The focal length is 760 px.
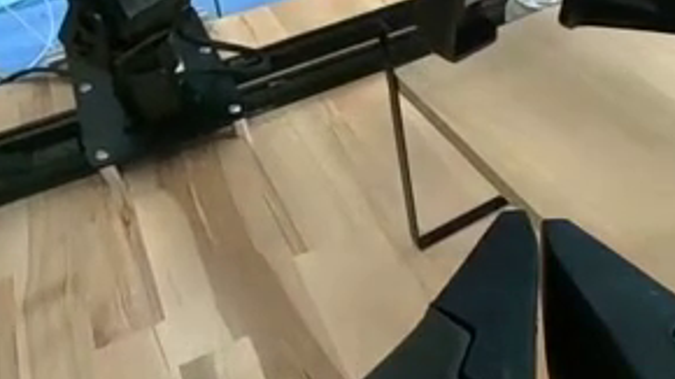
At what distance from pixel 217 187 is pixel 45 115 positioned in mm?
212

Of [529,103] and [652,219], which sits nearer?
[652,219]

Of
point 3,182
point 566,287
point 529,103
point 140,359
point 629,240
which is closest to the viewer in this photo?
point 566,287

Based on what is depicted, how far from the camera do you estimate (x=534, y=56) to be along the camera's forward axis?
41.7 centimetres

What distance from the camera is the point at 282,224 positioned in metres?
0.573

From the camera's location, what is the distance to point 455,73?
41.9 cm

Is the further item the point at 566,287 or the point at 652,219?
the point at 652,219

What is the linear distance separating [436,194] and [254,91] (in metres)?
0.207

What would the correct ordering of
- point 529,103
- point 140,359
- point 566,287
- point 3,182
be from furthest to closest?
1. point 3,182
2. point 140,359
3. point 529,103
4. point 566,287

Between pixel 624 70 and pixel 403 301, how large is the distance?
0.679 ft

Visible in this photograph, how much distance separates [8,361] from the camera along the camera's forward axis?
0.530 m

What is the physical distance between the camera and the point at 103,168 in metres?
0.642

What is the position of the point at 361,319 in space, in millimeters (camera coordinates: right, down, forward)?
(18, 82, 496)

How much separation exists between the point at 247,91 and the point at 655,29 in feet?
1.488

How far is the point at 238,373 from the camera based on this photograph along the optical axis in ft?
1.593

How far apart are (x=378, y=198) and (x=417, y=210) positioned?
0.118 feet

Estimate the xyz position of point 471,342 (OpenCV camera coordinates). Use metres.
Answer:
(0.012, 0.014, 0.068)

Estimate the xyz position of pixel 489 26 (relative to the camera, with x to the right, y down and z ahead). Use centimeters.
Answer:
(5.7, -6.1, 27.6)

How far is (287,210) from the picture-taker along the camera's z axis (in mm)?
582

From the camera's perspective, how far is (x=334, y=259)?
1.764 feet

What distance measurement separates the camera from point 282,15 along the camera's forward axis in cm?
79.8

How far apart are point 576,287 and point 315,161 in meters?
0.543
